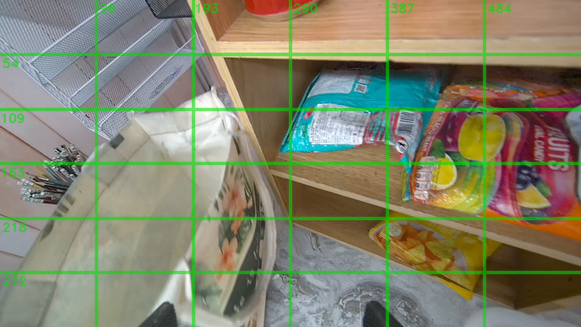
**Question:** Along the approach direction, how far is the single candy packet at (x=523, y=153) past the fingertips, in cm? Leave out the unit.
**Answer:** 11.0

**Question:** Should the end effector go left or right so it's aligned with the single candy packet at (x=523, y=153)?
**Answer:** right

